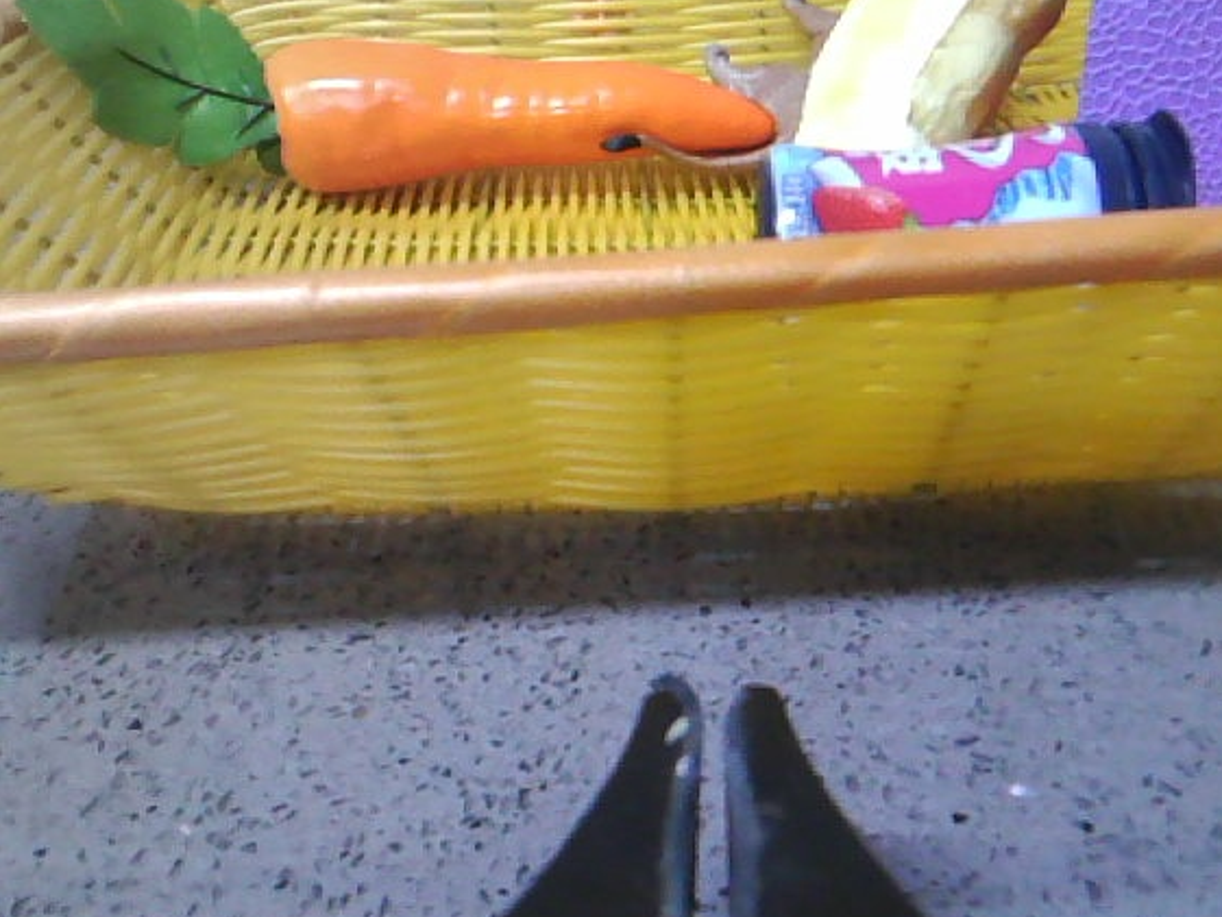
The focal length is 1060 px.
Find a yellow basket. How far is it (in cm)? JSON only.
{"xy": [227, 338], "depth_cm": 13.8}
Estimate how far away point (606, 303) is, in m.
0.136
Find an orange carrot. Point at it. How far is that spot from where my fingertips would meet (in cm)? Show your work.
Where the fingertips would meet: pixel (709, 763), depth ~ 11.7 cm
Orange carrot: pixel (377, 114), depth ~ 29.7 cm
Ahead = object depth - fingertip depth = 29.7 - 11.7 = 18.0 cm
Right of the fingertips ~ -9.1 cm
Down from the fingertips ~ -13.1 cm
Total distance = sqrt(ahead**2 + right**2 + down**2) = sqrt(18.0**2 + (-9.1)**2 + (-13.1)**2) = 24.1 cm
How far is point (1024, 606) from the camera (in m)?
0.186
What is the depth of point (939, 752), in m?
0.163
